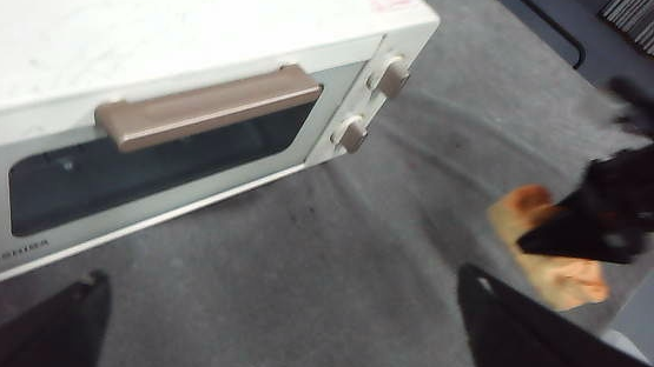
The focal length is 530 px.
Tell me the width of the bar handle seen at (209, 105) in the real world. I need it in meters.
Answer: 0.026 meters.
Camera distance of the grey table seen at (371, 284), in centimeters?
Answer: 49.5 centimeters.
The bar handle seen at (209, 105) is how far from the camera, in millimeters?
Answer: 293 millimeters.
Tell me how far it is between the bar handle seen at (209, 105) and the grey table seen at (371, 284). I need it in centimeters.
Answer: 27.7 centimeters.
